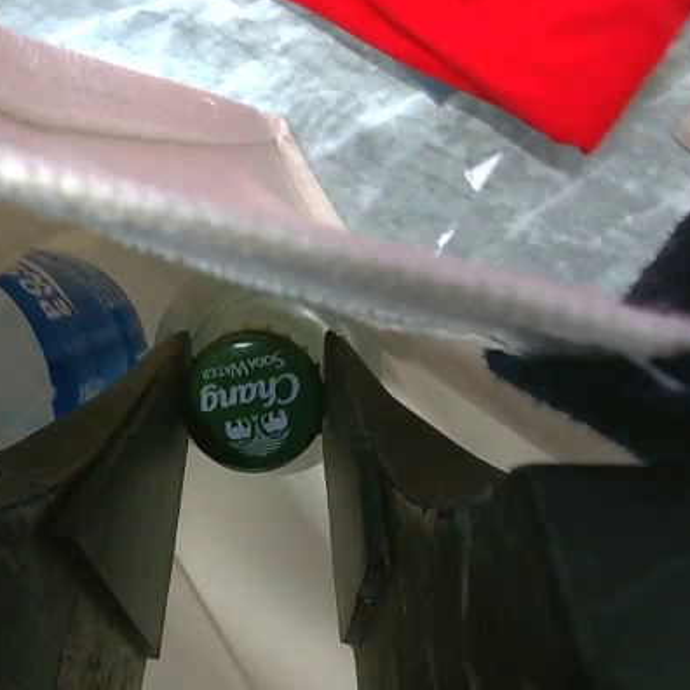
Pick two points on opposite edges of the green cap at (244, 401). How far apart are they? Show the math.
Real span ≈ 2.1 cm
Opposite edges: (190, 401), (323, 401)
Span in the image = 323 − 190 = 133 px
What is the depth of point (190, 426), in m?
0.094
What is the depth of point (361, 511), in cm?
3.2
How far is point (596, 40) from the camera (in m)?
0.252
